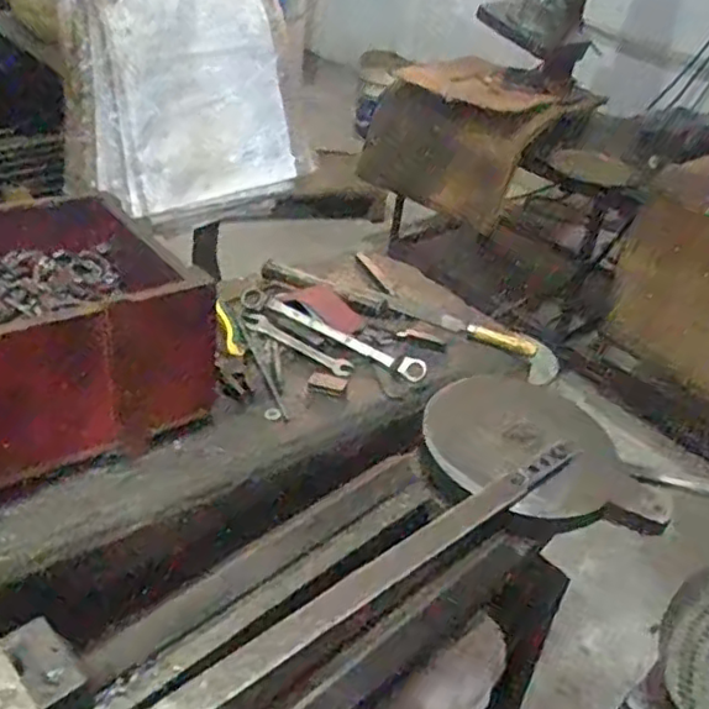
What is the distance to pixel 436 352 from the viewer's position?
2.968 feet

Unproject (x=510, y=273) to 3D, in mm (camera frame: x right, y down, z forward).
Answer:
(232, -121, 1098)

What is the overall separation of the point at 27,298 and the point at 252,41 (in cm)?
47.3

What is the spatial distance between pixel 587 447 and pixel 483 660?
0.745 feet

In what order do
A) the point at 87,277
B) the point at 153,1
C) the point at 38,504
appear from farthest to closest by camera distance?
the point at 153,1, the point at 87,277, the point at 38,504

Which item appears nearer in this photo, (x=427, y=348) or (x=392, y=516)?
(x=392, y=516)

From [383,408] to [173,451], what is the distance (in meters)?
0.227

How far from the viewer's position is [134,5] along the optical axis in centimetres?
85.4

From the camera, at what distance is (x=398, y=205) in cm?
107.0

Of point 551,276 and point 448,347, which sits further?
point 551,276

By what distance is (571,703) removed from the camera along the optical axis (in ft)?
5.118

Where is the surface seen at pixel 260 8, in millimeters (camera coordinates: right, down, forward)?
(-121, -445, 935)

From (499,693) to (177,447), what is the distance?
1.314ft

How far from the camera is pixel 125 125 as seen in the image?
0.859m

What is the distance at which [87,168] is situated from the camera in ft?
2.785

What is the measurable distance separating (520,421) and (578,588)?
1.028 m

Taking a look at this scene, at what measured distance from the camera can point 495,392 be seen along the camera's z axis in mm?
756

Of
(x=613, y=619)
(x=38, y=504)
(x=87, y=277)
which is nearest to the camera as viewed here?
(x=38, y=504)

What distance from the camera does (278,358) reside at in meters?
0.848

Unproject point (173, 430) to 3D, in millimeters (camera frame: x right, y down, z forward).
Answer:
(-175, 73, 723)

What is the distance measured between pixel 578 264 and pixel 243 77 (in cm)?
51.7

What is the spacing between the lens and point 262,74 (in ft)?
3.200
